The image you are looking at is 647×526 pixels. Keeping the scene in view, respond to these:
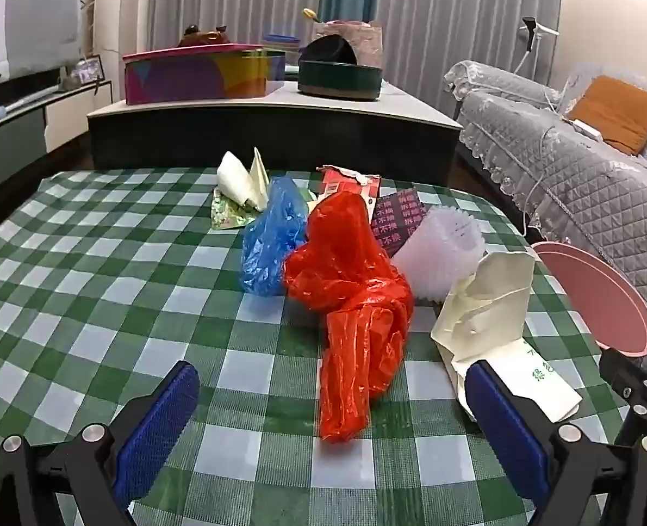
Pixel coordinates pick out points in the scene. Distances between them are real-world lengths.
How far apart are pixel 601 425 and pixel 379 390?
7.04 inches

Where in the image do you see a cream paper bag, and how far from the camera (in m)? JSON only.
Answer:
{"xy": [492, 317], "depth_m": 0.203}

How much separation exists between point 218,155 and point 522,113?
116.5 centimetres

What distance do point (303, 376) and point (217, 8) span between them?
238.9cm

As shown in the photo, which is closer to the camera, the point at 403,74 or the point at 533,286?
the point at 533,286

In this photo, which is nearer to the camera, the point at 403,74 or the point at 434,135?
the point at 434,135

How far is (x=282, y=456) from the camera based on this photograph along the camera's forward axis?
0.502ft

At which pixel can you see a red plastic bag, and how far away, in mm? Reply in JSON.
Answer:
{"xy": [354, 306], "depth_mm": 187}

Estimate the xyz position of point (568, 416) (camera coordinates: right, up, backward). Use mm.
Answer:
(166, -104, -165)

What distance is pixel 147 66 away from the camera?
0.40 meters

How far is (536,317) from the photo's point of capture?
0.837 ft

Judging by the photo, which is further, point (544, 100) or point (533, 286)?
point (544, 100)

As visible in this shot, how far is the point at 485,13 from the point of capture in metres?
1.62

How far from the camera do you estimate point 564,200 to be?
0.78 m

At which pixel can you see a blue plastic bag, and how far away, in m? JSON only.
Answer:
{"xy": [274, 234], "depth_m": 0.239}

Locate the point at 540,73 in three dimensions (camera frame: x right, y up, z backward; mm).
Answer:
(1547, 1381, -1753)

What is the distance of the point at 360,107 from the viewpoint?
0.44 m

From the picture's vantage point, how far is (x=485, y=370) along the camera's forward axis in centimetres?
9.1

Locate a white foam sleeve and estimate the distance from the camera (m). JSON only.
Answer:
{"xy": [440, 246], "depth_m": 0.200}

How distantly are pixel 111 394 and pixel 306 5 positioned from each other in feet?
7.56

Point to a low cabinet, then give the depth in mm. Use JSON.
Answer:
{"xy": [280, 125], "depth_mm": 430}

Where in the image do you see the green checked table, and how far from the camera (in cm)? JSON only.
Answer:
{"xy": [62, 295], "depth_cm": 22.5}

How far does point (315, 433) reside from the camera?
0.17 m
